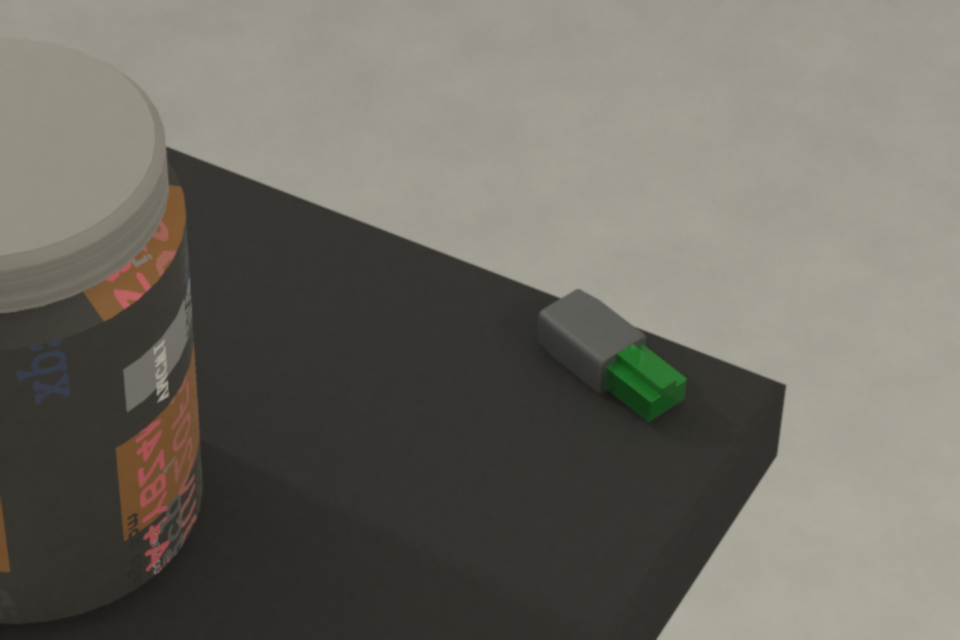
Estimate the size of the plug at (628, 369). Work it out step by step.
Physical size ≈ 3.8 cm
Opposite edges: (548, 306), (673, 405)
Size in the image = √((673 − 548)² + (405 − 306)²) = 159 px
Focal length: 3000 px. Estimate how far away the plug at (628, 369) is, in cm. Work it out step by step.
Distance = focal length × physical size ÷ size in the image = 3000 × 3.8 ÷ 159 = 71.7 cm
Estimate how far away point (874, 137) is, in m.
2.005
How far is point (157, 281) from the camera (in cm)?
59.1
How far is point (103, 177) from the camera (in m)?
0.582
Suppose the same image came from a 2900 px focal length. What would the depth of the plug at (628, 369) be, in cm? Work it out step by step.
Distance = focal length × physical size ÷ size in the image = 2900 × 3.8 ÷ 159 = 69.3 cm
